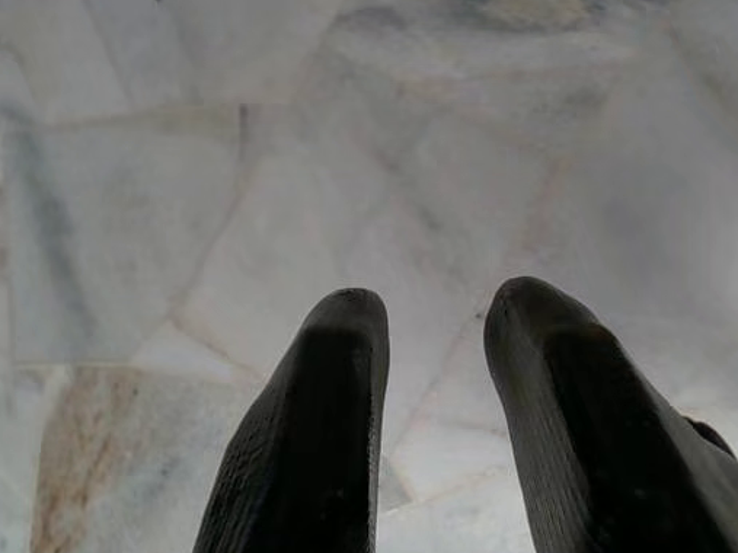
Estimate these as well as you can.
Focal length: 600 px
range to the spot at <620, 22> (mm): 627
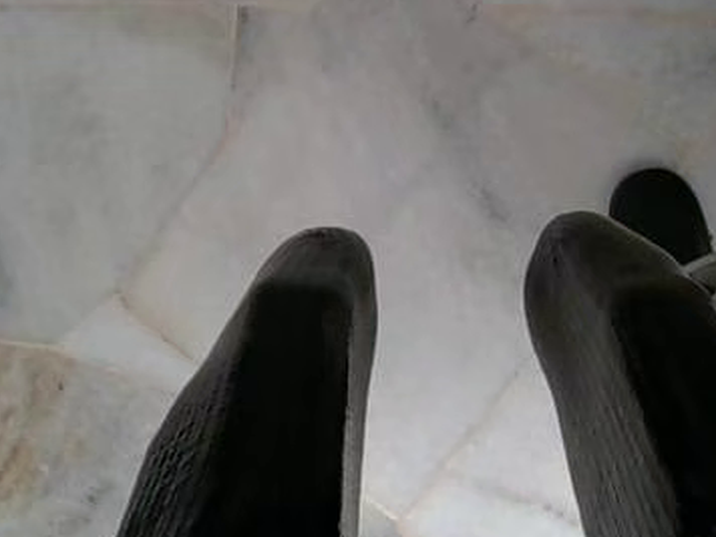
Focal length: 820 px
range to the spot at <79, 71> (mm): 759
